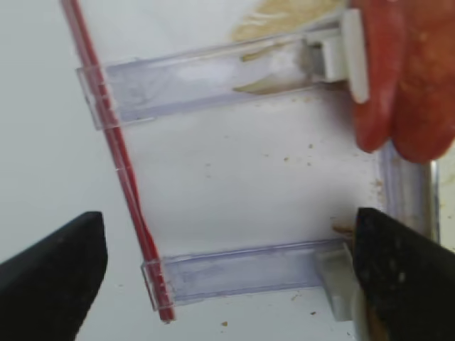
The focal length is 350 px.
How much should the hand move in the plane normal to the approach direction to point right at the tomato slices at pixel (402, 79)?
81 millimetres to the right, 43 millimetres up
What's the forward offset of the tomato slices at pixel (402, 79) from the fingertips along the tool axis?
Approx. 63 millimetres
